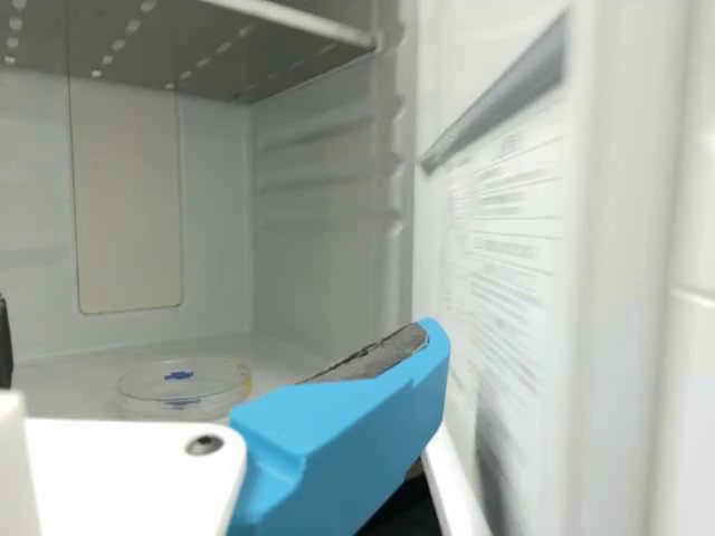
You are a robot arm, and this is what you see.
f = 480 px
Guess how far the spot at pixel (203,374) is from the lens. No need to be exact.
396 mm.
From the spot at pixel (208,63), how far is the petri dish at (184,385)? No need to be exact.
287 mm.
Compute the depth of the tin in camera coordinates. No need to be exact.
Not in the image.
